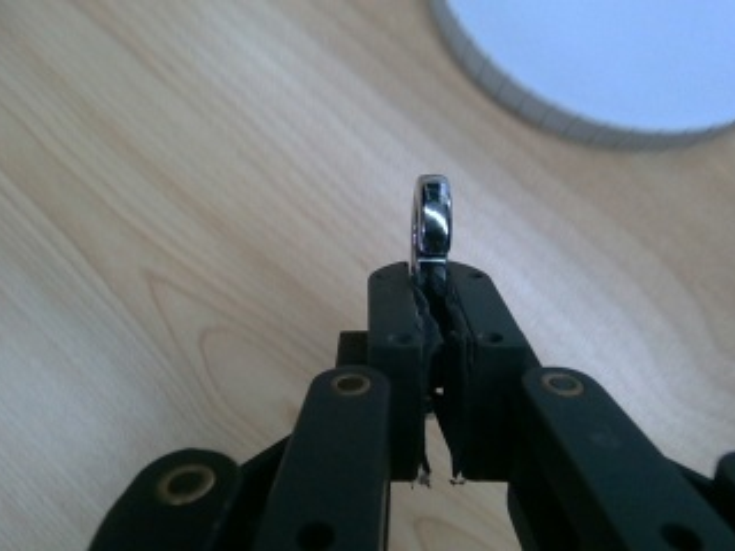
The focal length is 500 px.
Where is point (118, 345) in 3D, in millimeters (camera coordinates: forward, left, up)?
(179, 88, -25)

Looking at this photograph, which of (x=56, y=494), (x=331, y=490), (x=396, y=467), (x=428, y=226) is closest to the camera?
(x=331, y=490)

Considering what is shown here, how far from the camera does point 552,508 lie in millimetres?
64

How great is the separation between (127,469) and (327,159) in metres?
0.131

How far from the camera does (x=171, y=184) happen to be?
18.9 centimetres

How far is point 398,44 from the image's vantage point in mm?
199

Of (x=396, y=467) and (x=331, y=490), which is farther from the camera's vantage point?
(x=396, y=467)

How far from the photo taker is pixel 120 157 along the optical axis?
0.624ft

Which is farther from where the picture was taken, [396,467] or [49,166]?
[49,166]

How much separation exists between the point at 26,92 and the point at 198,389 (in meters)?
0.133

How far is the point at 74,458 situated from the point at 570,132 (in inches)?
8.45

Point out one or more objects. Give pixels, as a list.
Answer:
- small shiny metal ring (430, 223)

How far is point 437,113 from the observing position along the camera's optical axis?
19.4 centimetres

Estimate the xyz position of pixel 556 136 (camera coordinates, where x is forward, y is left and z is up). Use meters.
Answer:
(0.193, -0.074, 0.054)

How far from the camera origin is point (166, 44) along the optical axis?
0.650 feet

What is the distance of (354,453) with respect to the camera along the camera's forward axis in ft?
0.197

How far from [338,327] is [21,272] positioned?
0.383 feet

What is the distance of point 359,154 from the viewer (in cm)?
19.1
